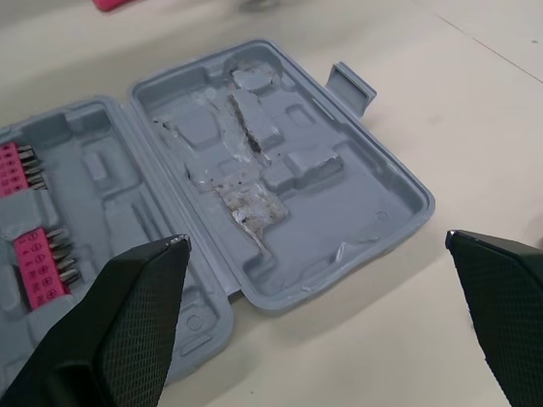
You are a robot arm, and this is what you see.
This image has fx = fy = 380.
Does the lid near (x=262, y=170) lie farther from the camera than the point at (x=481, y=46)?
no
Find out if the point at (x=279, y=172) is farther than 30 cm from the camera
no
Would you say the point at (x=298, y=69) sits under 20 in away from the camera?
yes
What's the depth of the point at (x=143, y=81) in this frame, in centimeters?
28 cm
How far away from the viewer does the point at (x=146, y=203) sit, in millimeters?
223 mm
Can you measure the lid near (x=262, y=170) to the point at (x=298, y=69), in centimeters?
9 cm
